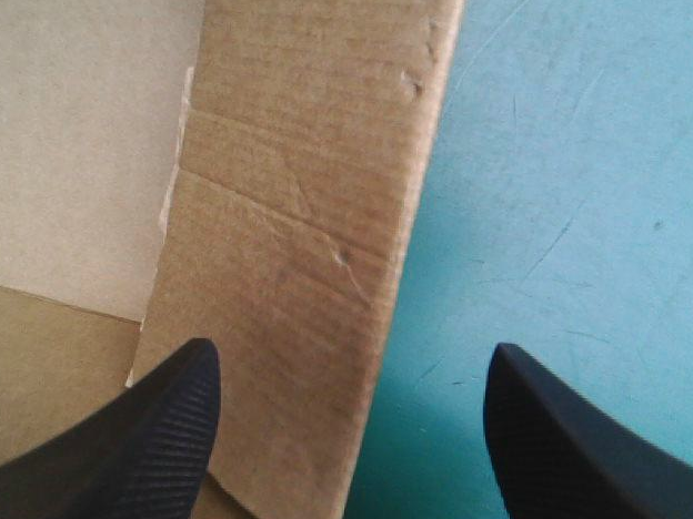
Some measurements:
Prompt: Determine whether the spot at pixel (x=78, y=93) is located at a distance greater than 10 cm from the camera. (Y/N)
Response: Y.

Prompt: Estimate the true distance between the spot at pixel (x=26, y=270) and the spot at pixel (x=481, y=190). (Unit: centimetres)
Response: 20.5 cm.

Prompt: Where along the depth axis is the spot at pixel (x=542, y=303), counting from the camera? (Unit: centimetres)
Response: 23.8 cm.

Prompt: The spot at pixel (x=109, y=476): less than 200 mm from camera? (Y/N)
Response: Y.

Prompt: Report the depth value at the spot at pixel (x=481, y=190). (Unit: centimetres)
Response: 23.2 cm.

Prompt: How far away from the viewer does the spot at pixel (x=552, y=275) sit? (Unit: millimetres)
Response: 236 mm.

